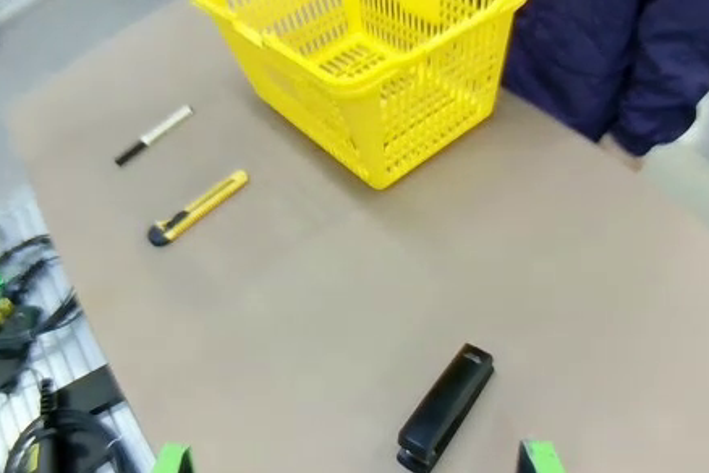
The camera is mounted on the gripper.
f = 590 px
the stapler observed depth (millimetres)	471
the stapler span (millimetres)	120
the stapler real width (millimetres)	37
